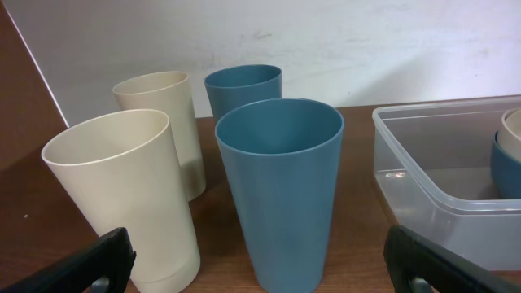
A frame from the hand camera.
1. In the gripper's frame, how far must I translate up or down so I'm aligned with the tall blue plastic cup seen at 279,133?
2.3 cm down
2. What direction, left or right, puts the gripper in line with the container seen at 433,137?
right
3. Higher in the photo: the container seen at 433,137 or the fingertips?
the container seen at 433,137
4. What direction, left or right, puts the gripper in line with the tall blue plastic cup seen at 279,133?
right
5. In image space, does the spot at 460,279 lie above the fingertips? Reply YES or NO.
NO
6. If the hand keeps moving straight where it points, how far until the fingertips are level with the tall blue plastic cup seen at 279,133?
15.1 cm
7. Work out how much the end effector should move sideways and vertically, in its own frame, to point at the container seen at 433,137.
23.4 cm right, 7.3 cm down
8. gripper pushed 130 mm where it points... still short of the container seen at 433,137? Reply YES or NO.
YES
